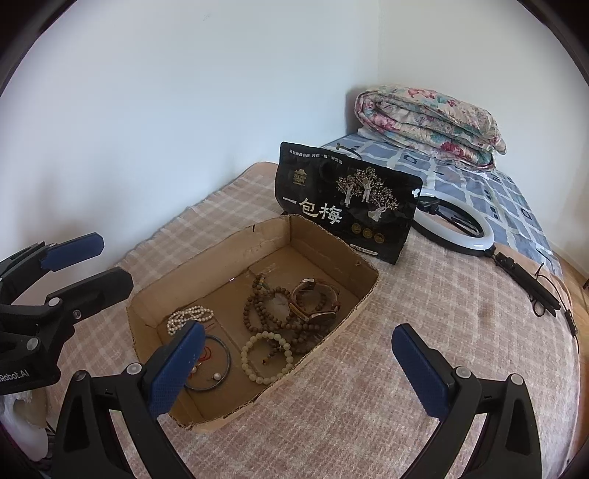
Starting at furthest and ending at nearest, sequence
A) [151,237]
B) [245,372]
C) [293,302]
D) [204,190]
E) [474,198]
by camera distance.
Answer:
[474,198], [204,190], [151,237], [293,302], [245,372]

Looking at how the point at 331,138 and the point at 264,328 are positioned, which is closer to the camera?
the point at 264,328

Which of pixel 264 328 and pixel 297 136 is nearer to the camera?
pixel 264 328

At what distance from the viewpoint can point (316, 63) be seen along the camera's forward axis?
1.919ft

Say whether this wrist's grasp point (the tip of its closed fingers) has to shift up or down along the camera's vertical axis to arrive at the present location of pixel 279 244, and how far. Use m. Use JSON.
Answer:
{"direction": "up", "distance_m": 0.054}

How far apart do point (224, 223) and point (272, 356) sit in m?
0.275

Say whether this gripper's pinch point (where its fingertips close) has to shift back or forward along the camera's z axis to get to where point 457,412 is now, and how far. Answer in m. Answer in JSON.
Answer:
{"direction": "back", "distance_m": 0.086}

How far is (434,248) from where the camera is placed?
368 mm

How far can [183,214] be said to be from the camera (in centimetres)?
44.8

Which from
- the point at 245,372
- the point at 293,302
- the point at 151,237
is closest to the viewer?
the point at 245,372

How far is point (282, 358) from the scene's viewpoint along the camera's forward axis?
0.747 feet

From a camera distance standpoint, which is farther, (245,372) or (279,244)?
(279,244)

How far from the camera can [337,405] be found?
0.635 feet

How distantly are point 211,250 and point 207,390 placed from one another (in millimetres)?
169

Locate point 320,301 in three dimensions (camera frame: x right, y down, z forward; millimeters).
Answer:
(30, 57, 279)

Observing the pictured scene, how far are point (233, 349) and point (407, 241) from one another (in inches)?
13.30

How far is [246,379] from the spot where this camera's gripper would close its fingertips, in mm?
136

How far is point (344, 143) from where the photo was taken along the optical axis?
0.884 meters

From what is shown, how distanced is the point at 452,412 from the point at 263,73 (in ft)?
2.227

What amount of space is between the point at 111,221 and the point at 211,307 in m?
0.267

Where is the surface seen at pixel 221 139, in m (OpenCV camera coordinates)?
(-0.176, -0.272, 0.461)

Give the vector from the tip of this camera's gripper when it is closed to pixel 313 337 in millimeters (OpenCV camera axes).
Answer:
(18, 55, 114)

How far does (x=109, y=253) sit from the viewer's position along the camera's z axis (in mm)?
327

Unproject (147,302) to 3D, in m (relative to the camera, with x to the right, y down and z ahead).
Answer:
(-0.181, 0.057, 0.228)

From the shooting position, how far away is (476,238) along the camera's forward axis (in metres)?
0.342

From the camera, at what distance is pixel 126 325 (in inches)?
9.85

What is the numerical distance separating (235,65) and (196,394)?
617mm
